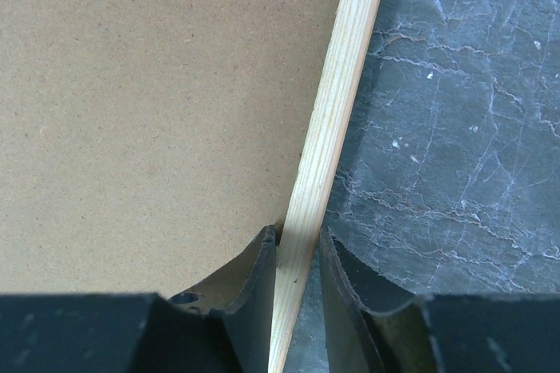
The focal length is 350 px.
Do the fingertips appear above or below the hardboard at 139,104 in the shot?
below

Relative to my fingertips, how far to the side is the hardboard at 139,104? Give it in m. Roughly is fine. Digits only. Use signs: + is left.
0.07

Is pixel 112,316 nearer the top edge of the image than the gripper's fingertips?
no

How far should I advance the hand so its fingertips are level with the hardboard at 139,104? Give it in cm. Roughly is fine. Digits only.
5

